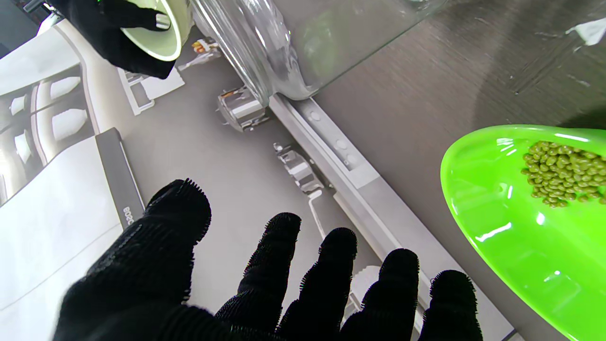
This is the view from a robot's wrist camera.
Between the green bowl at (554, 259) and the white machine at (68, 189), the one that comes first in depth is the green bowl.
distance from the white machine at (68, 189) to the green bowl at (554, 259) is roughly 78 cm
